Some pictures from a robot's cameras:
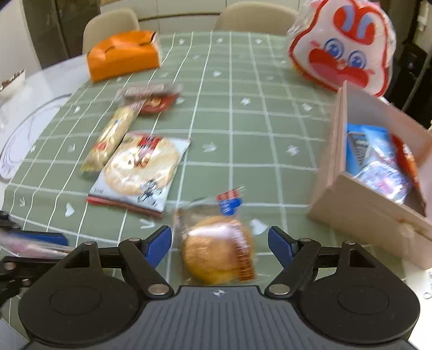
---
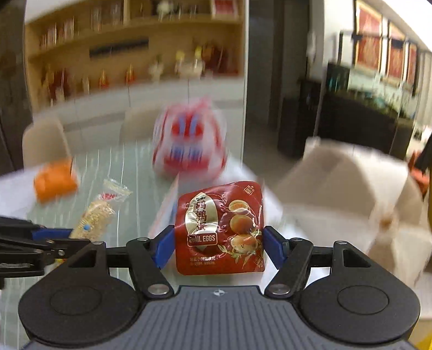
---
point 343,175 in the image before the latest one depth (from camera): 5 in.
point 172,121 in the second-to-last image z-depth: 10 in.
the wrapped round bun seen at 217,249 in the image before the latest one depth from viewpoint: 5 in.
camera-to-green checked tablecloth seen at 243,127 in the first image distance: 10 in.
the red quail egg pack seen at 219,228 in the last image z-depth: 5 in.
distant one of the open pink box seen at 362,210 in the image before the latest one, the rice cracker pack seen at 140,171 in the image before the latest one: The rice cracker pack.
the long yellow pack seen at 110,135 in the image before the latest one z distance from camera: 9 in.
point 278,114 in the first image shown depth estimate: 11 in.
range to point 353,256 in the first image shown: 3 in.
